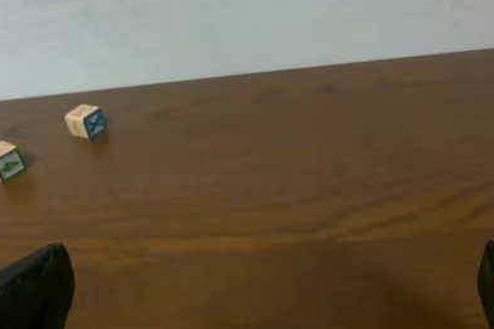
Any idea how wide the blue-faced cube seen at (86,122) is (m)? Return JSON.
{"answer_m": 0.04}
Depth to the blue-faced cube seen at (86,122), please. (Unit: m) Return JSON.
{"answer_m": 0.49}
